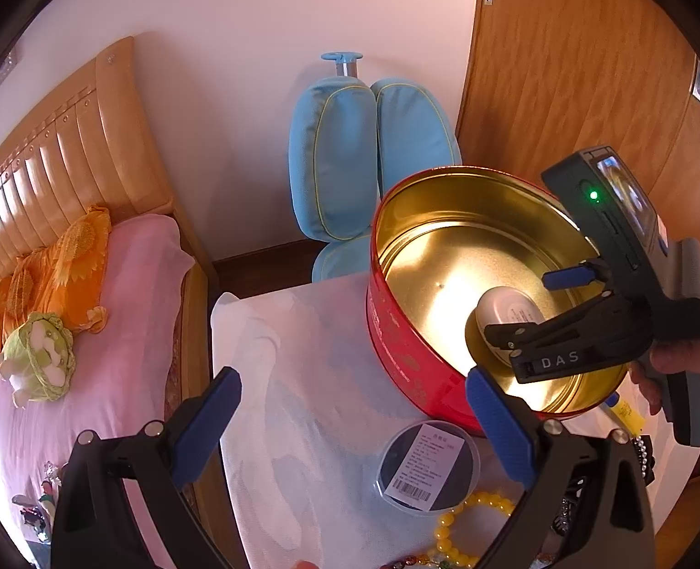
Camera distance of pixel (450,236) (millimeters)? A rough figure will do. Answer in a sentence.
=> Looking through the camera, pixel (450,236) is about 318 mm away.
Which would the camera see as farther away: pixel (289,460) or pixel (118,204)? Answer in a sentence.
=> As for pixel (289,460) and pixel (118,204), the farther away is pixel (118,204).
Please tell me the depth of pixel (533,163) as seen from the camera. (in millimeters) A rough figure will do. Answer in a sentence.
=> Pixel (533,163) has a depth from the camera of 640 mm.
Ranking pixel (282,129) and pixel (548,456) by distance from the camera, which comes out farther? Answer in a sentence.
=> Of pixel (282,129) and pixel (548,456), the one with the larger depth is pixel (282,129).
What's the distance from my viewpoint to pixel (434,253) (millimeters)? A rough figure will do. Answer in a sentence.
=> The camera sees pixel (434,253) at a depth of 303 mm.
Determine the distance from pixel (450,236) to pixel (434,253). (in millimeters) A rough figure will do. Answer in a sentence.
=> From pixel (450,236) to pixel (434,253) it is 38 mm.
